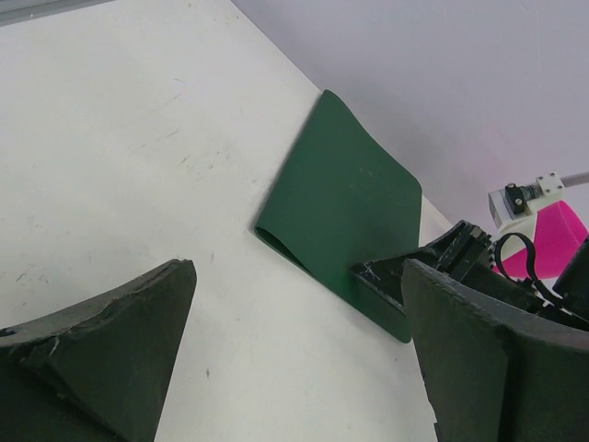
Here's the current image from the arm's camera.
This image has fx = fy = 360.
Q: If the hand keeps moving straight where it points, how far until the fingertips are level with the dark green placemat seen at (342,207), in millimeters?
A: 212 millimeters forward.
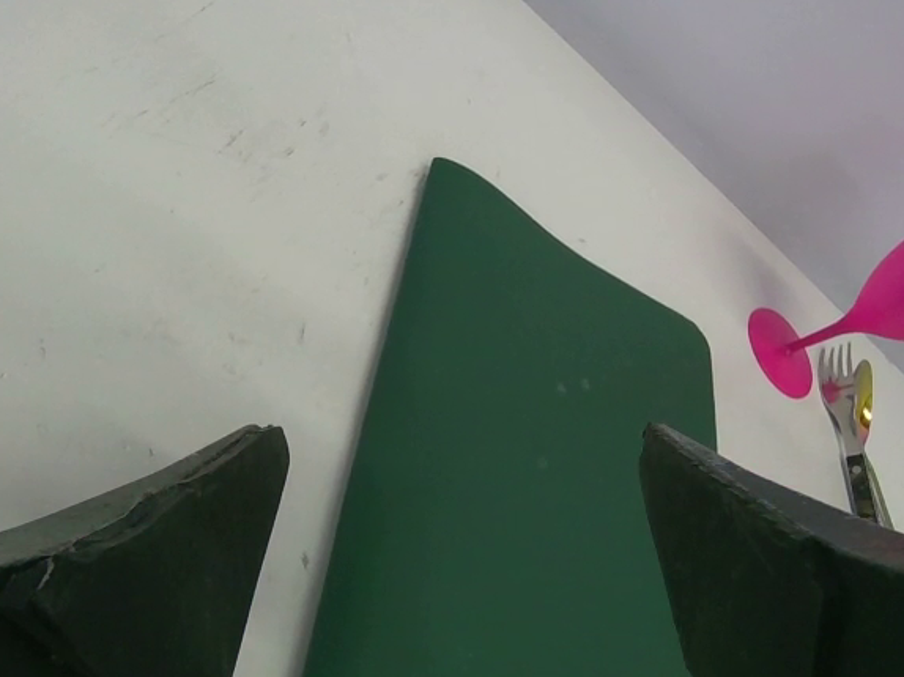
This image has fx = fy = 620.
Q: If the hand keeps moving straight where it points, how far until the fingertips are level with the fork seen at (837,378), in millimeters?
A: 222 millimeters forward.
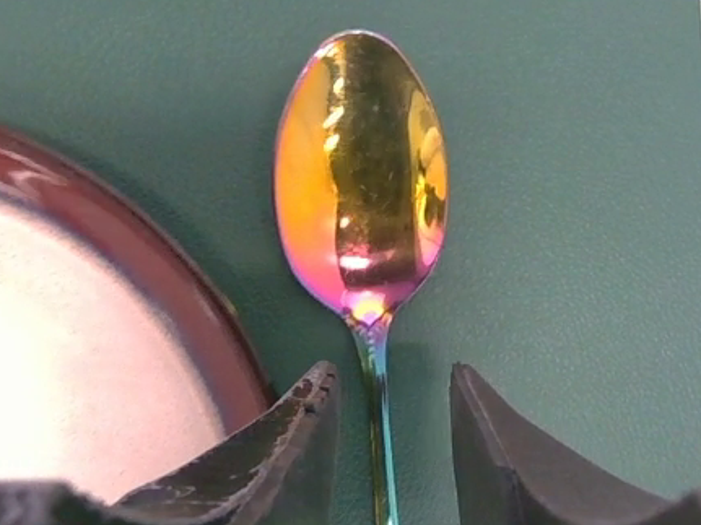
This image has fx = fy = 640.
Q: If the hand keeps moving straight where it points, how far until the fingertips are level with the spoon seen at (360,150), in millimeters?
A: 33 millimeters forward.
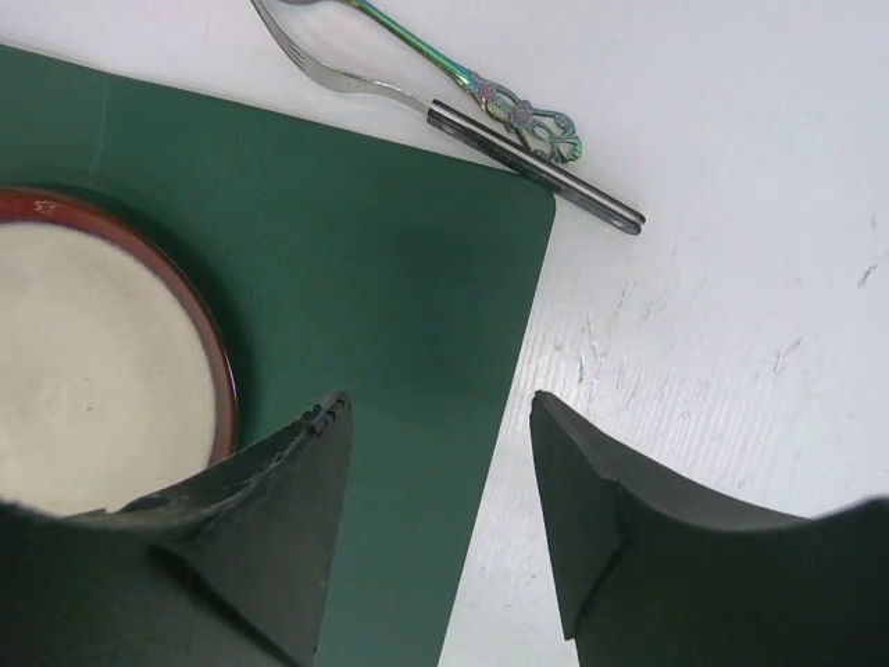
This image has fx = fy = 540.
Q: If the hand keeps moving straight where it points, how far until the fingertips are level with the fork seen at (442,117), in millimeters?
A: 155 millimeters forward.
